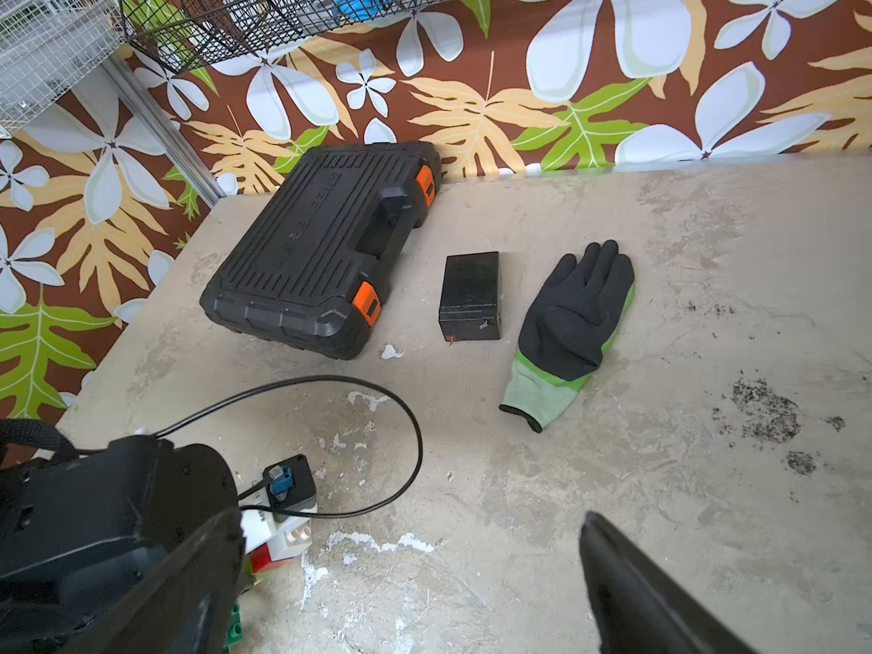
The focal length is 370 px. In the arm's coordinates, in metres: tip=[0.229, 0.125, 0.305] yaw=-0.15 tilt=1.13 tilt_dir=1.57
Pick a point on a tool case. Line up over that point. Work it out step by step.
Tool case: pixel (298, 289)
Where the gripper would land: (504, 597)
Gap right in the image ≈ -0.215 m
Gap up in the image ≈ 0.315 m
Image right, in the arm's axes = (cos(yaw), sin(yaw)) = (cos(-0.15), sin(-0.15)) = (0.989, -0.149)
Image up, in the arm's axes = (-sin(yaw), cos(yaw)) = (0.149, 0.989)
Move = gap right · image right + gap up · image up = -0.215 · (0.989, -0.149) + 0.315 · (0.149, 0.989) = (-0.166, 0.344) m
New position = tip + move = (0.229, 0.125) + (-0.166, 0.344) = (0.063, 0.469) m
Length of the move = √((-0.166)² + 0.344²) = 0.382 m
Lined up already (within 0.02 m)? 0.382 ≥ 0.02, so no
